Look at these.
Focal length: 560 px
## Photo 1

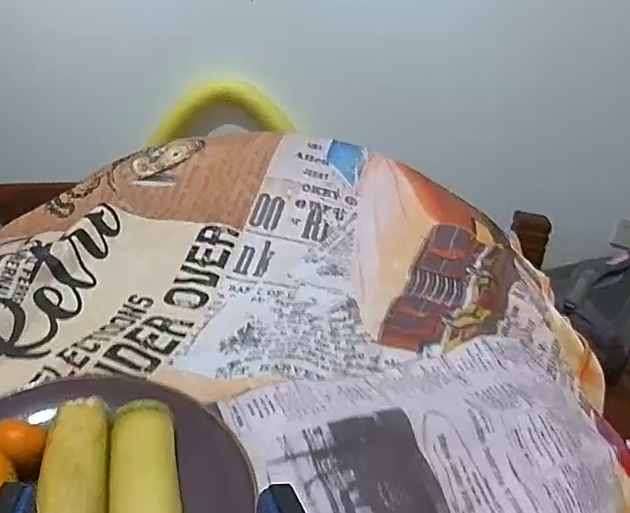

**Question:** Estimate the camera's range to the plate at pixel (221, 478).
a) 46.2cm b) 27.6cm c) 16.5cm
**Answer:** b)

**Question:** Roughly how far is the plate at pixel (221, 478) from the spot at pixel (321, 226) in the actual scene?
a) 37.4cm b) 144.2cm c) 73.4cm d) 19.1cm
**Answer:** a)

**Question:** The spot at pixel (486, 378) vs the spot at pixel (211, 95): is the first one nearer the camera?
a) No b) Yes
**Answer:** b)

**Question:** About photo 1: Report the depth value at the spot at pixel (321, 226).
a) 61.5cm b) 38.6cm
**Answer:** a)

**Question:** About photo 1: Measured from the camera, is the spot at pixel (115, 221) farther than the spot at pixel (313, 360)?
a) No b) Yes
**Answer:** b)

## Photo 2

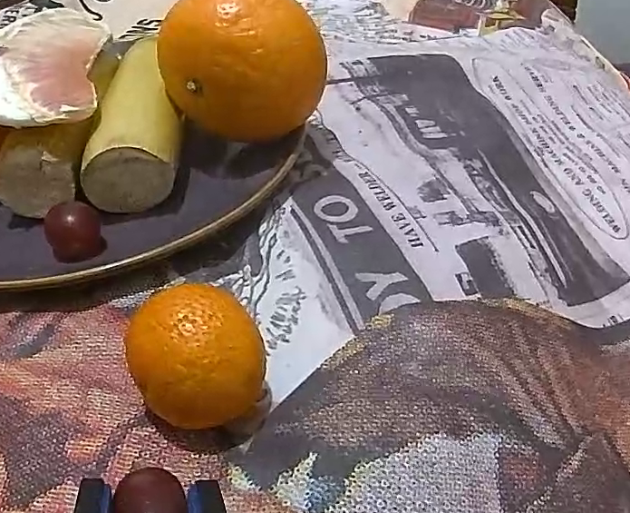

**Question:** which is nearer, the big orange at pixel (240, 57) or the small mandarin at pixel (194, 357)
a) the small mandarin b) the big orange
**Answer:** a)

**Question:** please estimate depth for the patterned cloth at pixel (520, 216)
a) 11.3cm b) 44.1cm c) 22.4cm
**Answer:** c)

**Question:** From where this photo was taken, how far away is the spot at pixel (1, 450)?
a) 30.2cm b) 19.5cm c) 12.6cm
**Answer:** c)

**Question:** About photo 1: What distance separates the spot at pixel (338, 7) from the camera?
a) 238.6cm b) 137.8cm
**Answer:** b)

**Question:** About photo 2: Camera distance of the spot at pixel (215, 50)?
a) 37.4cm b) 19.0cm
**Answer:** b)

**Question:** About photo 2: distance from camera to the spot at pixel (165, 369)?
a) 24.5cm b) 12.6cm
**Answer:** b)

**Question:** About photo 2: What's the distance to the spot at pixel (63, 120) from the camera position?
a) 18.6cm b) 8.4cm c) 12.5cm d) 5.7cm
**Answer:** a)

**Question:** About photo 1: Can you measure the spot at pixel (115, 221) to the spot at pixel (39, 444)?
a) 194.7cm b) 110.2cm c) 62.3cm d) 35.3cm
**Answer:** d)

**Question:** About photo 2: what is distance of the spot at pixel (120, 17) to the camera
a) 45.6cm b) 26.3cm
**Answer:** a)

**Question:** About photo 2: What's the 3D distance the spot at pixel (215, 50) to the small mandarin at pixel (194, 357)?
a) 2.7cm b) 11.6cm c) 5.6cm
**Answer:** b)

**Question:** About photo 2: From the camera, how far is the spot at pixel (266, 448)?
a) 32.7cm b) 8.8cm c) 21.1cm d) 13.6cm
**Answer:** d)

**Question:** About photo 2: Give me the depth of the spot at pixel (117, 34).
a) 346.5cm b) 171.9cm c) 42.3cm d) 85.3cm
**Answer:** c)

